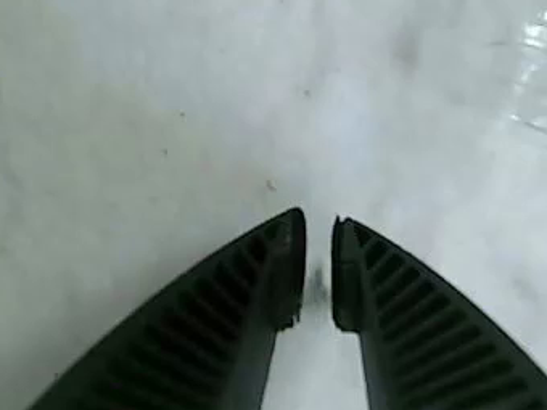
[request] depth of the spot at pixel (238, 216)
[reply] 14.3 cm
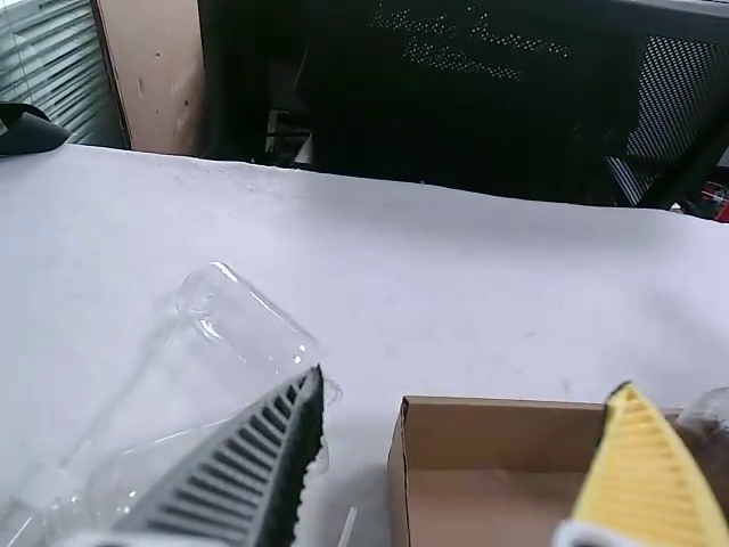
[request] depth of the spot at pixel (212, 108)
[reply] 122.1 cm
